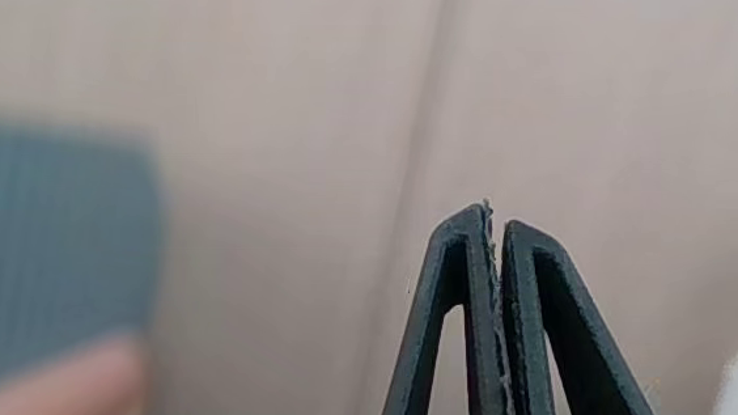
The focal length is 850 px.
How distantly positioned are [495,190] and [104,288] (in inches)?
25.46

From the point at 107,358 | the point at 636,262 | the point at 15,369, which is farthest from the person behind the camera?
the point at 636,262

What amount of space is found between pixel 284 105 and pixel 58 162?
512 millimetres

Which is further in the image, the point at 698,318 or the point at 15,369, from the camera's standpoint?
the point at 698,318

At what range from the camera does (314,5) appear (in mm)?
1502

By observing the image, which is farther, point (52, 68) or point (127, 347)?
point (52, 68)

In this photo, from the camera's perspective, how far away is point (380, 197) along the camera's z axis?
1.490 metres

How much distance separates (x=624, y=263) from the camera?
1.451 metres

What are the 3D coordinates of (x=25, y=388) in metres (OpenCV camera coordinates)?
(-0.406, 0.215, 1.022)

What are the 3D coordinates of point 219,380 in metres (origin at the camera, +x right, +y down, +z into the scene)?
(-0.263, 0.306, 1.511)

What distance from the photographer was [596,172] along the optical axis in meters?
1.460

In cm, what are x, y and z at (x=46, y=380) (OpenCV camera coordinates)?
(-39.6, 21.4, 106.1)

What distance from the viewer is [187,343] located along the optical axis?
1.517 m

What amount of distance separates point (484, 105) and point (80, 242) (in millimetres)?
702

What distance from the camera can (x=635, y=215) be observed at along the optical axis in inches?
57.18

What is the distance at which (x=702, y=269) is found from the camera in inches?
56.62

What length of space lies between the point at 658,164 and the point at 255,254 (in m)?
0.712

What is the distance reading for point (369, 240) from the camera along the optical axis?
1490mm

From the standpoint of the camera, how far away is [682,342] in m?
1.437

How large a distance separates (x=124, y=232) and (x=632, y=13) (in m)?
0.905

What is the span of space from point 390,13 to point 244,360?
0.653m

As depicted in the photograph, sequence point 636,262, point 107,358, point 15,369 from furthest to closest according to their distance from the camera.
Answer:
point 636,262, point 107,358, point 15,369

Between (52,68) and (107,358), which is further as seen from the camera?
(52,68)
